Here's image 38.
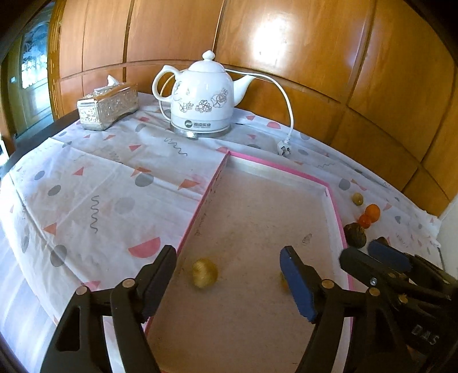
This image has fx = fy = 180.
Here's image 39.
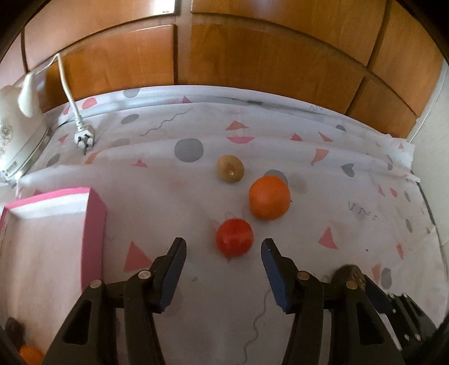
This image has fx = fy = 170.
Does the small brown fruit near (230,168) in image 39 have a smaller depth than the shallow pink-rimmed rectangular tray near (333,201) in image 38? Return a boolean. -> true
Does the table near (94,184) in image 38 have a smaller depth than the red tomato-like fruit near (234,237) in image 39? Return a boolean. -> false
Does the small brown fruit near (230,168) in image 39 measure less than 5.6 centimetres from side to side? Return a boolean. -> true
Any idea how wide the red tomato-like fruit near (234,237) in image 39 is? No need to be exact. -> ~3 centimetres
